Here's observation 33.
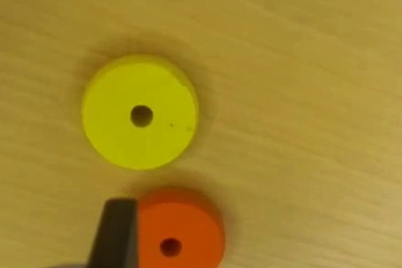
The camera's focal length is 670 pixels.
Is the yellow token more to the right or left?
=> left
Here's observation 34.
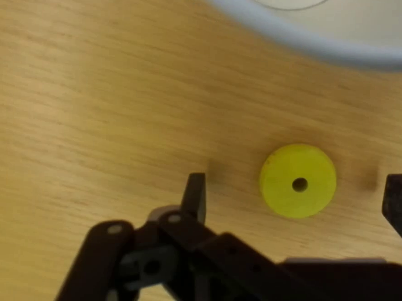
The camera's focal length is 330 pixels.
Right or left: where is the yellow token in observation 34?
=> right
